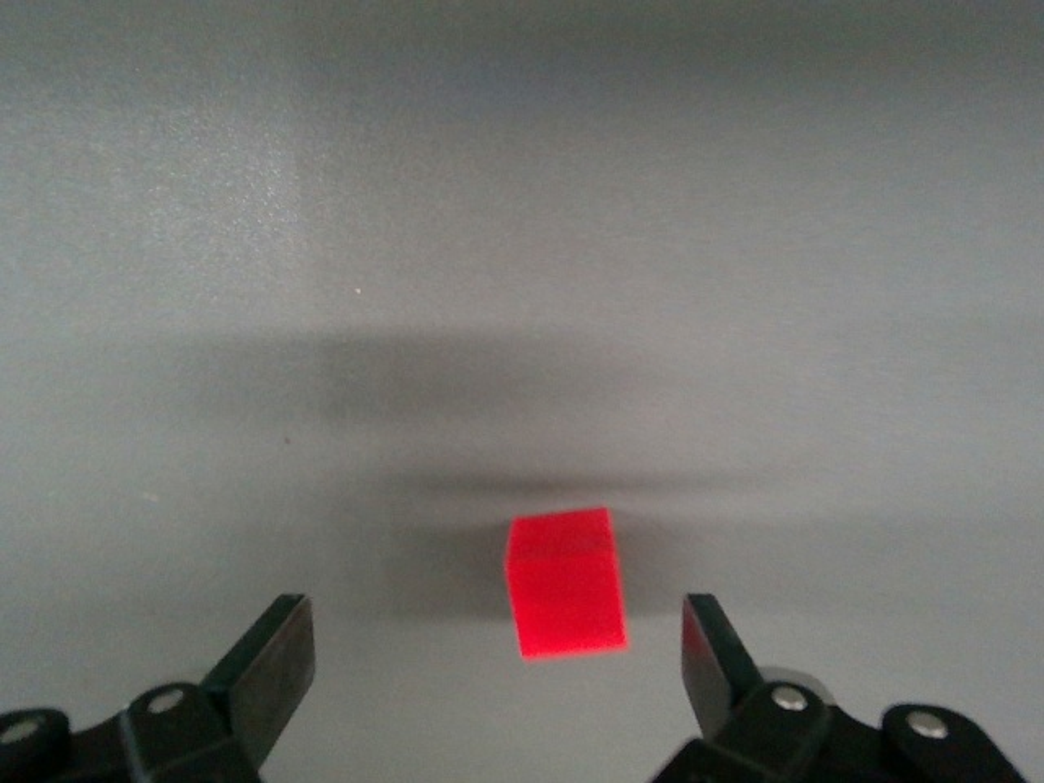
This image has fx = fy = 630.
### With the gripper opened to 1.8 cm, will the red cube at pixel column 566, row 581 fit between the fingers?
no

